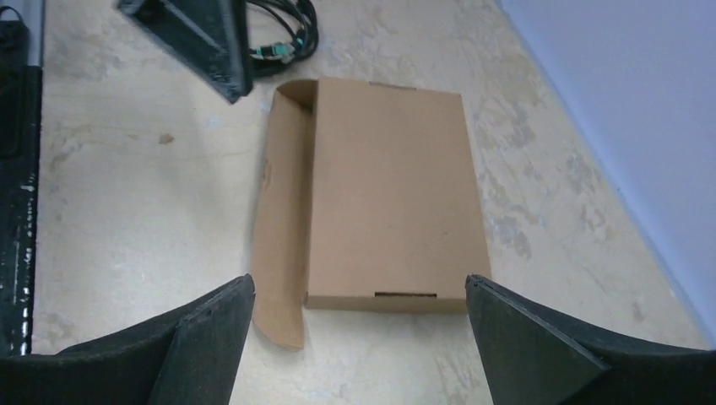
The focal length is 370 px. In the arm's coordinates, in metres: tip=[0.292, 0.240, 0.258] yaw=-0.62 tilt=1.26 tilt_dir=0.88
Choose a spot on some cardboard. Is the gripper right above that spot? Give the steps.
Cardboard: pixel (371, 245)
Spot straight below the gripper: (314, 336)
Error right in the image ≈ 0.046 m
Error up in the image ≈ 0.080 m
Image right, in the arm's axes = (cos(yaw), sin(yaw)) = (cos(-0.62), sin(-0.62)) = (0.814, -0.581)
Image up, in the arm's axes = (-sin(yaw), cos(yaw)) = (0.581, 0.814)
Move = error right · image right + error up · image up = 0.046 · (0.814, -0.581) + 0.080 · (0.581, 0.814) = (0.084, 0.038) m
Target = tip + move = (0.292, 0.240) + (0.084, 0.038) = (0.376, 0.278) m
Distance to move = √(0.084² + 0.038²) = 0.092 m
Lined up (within 0.02 m)? 0.092 ≥ 0.02, so no
